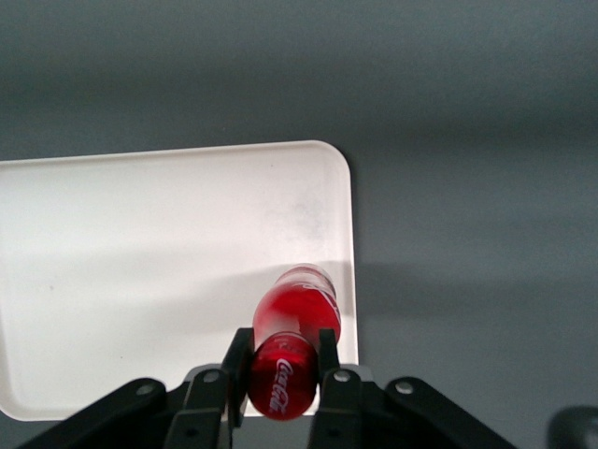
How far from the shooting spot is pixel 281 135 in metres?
0.340

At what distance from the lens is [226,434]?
0.111 meters

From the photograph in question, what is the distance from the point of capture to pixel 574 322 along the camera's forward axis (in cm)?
34.3

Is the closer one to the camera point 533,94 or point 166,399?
point 166,399

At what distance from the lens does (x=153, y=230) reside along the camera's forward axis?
35.6 cm

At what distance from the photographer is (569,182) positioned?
0.330 meters

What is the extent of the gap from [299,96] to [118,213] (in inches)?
8.32

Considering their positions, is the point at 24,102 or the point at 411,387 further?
the point at 24,102

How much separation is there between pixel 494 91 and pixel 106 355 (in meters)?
0.461

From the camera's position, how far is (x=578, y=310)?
1.122ft

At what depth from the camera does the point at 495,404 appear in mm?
355

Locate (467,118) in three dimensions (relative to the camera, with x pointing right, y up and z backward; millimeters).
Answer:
(151, 98, -329)

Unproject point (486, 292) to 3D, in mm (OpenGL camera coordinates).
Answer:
(176, -65, -345)

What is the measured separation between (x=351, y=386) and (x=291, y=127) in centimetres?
27.4

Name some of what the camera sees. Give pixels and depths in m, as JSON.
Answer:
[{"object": "bottle", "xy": [294, 319], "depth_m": 0.180}, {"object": "tray", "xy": [141, 262], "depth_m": 0.359}]

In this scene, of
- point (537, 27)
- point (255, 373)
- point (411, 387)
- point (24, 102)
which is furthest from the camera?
point (24, 102)

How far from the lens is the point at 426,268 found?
346mm

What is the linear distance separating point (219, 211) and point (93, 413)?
0.875ft
